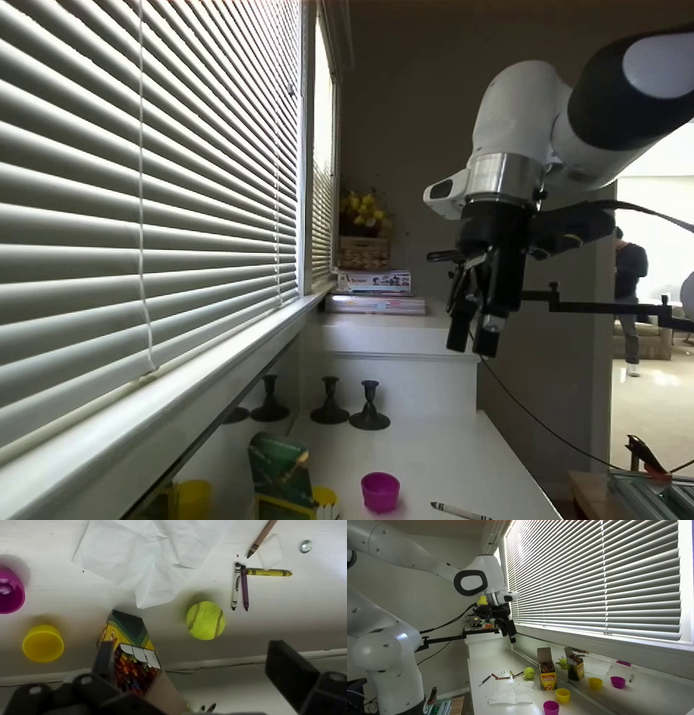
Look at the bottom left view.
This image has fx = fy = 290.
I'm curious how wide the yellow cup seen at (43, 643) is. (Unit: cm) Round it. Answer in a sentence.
A grasp on the yellow cup seen at (43, 643) requires a jaw opening of about 6 centimeters.

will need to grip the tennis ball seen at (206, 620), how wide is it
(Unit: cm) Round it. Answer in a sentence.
The real-world width of the tennis ball seen at (206, 620) is close to 6 centimeters.

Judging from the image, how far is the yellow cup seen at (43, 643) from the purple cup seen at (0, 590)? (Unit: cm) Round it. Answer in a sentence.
Taking depth into account, the yellow cup seen at (43, 643) and the purple cup seen at (0, 590) are 10 centimeters apart.

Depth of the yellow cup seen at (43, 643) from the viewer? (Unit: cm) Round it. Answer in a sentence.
The yellow cup seen at (43, 643) sits 43 centimeters from the camera.

